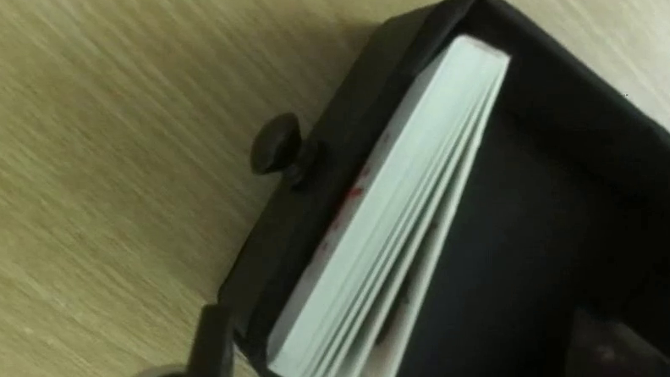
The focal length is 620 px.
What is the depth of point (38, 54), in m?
0.212
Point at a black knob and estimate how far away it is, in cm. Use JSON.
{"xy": [276, 145], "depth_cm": 20.0}
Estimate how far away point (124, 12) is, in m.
0.217
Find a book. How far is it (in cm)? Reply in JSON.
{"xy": [343, 327], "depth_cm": 14.9}
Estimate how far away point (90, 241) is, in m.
0.228
